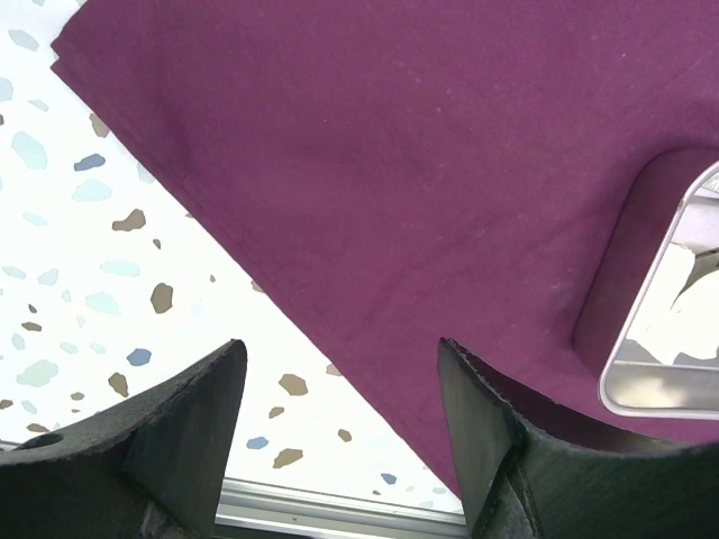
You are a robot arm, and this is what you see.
what's the real distance the point at column 65, row 156 to the point at column 62, row 140
(Unit: millimetres)
8
What's the distance from my viewpoint to the point at column 433, row 481, in millimetres?
336
What's the distance from my viewpoint to the point at column 14, row 176, in millimetres?
215
In this picture, how far from the camera is the point at column 115, row 305, in millimetres?
250
